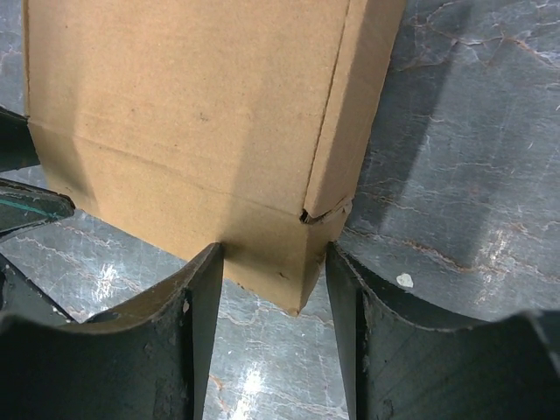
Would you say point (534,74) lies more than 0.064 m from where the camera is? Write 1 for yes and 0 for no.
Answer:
1
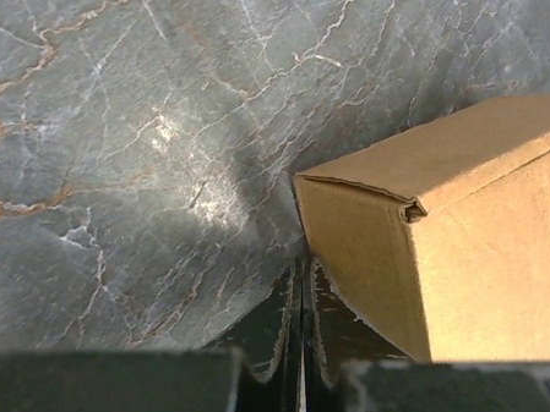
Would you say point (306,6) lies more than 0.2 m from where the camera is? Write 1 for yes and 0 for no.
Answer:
0
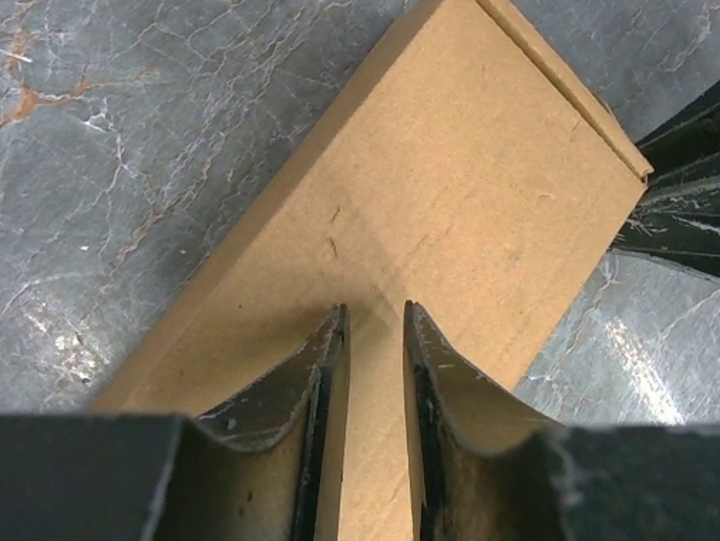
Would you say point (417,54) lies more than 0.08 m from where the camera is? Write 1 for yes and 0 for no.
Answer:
1
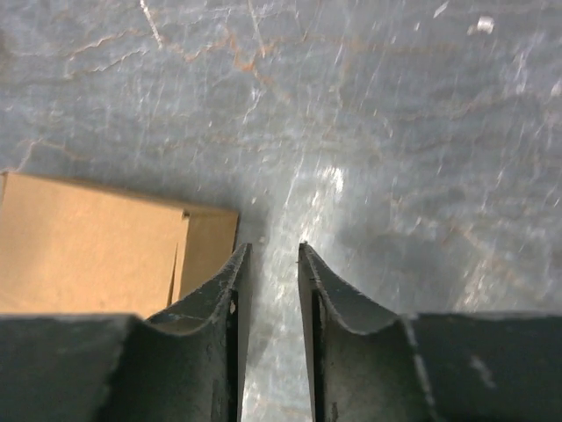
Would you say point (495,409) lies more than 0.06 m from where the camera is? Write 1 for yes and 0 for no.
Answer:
0
